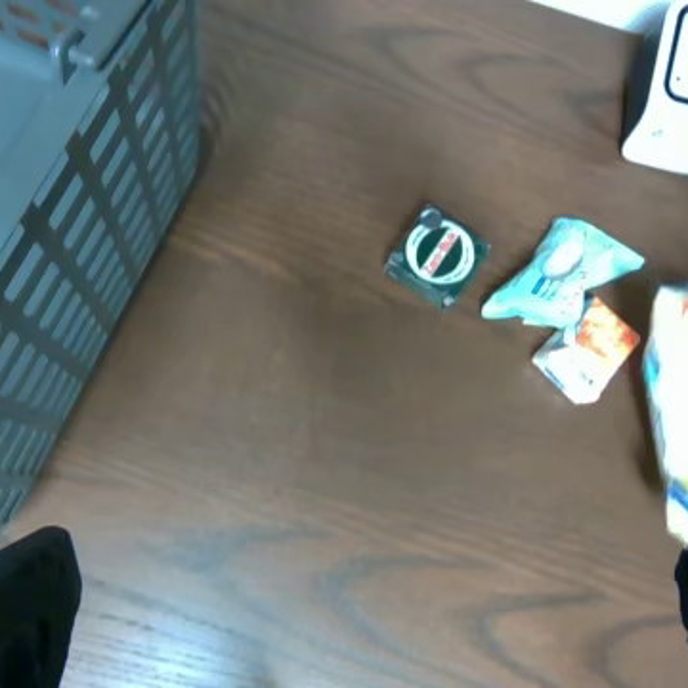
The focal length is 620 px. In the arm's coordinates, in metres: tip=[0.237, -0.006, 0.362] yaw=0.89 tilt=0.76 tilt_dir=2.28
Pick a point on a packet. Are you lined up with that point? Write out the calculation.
Packet: pixel (583, 258)
Going straight down, the gripper lands at: (283, 536)
Error right in the picture ≈ 0.225 m
Error up in the picture ≈ 0.213 m
Picture right, in the arm's axes = (cos(yaw), sin(yaw)) = (cos(0.89), sin(0.89)) = (0.629, 0.777)
Picture up, in the arm's axes = (-sin(yaw), cos(yaw)) = (-0.777, 0.629)
Move = error right * picture right + error up * picture up = 0.225 * (0.629, 0.777) + 0.213 * (-0.777, 0.629) = (-0.024, 0.309) m
Target = tip + move = (0.237, -0.006) + (-0.024, 0.309) = (0.213, 0.303) m
Length of the move = sqrt((-0.024)^2 + 0.309^2) = 0.310 m
Lined up (within 0.02 m)? 0.310 >= 0.02, so no
